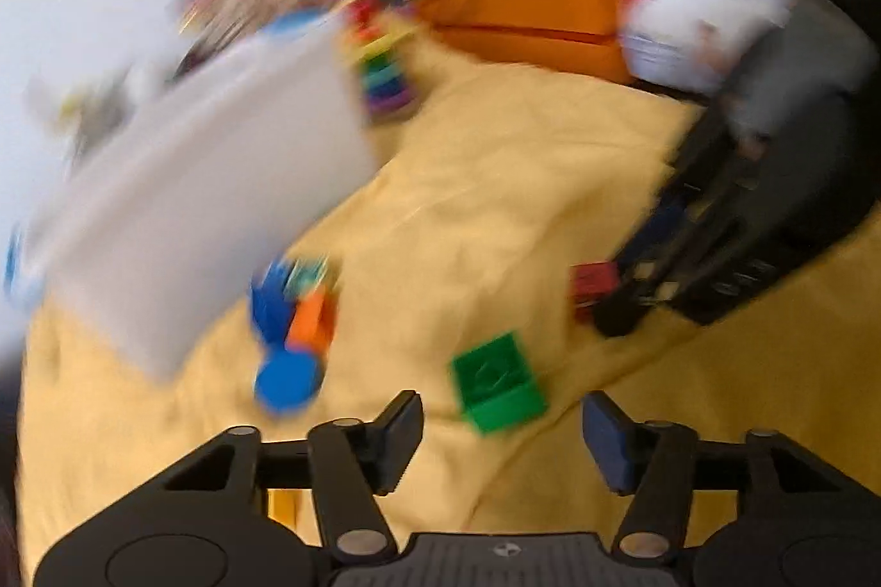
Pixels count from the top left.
The green block located at (x=498, y=383) won't move. To reach it, does the red cube located at (x=592, y=279) go up or down in the image?
Answer: down
Is the green block located at (x=498, y=383) too wide to fit in the gripper, which opens to 0.6 inches? True or false?
Answer: true
